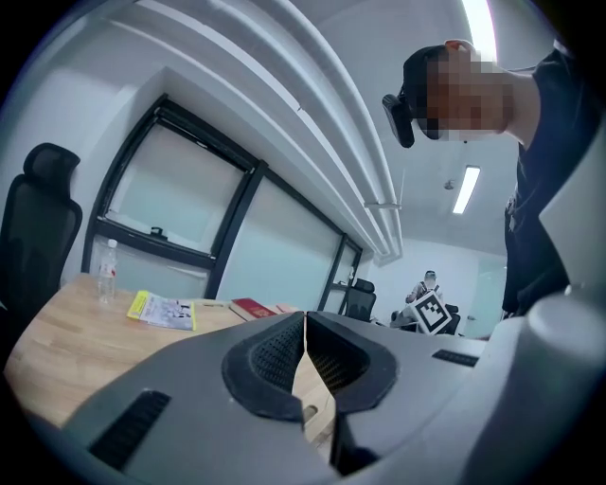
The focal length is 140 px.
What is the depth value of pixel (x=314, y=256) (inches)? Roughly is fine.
Maybe 77 in.

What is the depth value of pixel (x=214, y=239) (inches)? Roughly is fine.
39 in, roughly.

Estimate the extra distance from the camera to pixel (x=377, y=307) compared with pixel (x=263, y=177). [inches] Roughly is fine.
Roughly 80 in.

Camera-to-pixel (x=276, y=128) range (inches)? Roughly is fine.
It's about 34 in away.

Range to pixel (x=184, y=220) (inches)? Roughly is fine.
It's roughly 32 in from the lens.

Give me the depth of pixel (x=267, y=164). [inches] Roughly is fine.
Close to 44 in.

